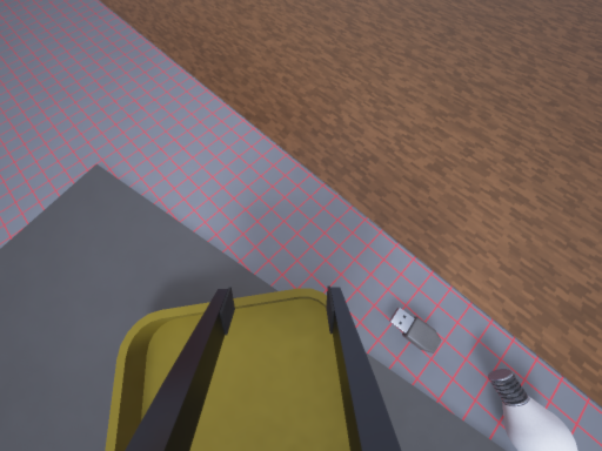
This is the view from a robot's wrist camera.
> Checking: how far is the bulb at pixel (529, 417) from my camera right now?
Options: 4.9 in | 7.1 in | 10.2 in | 14.7 in
4.9 in
> Next, the distance between the tray at pixel (251, 379) and the surface at (434, 176).
Options: 127.1 in | 230.4 in | 70.2 in | 38.7 in
38.7 in
> is the camera less than 14 in away from the USB stick at pixel (416, 331)
Options: Yes | No
Yes
> how far between the bulb at pixel (529, 417) and the USB stick at pixel (416, 331)
Options: 2.5 in | 5.4 in
2.5 in
> What's the distance to the tray at pixel (251, 379) from the camera position?
Options: 3.7 in | 6.0 in | 2.2 in
6.0 in
> Distance from camera: which is greater, the surface at (247, 15) or the surface at (158, 65)?
Options: the surface at (158, 65) | the surface at (247, 15)
the surface at (247, 15)
> From this vantage point, how far off is the surface at (601, 196)?
Options: 33.4 in | 64.0 in
33.4 in
> What's the camera's distance to the surface at (561, 290)?
Options: 14.3 in | 7.0 in | 29.1 in
29.1 in
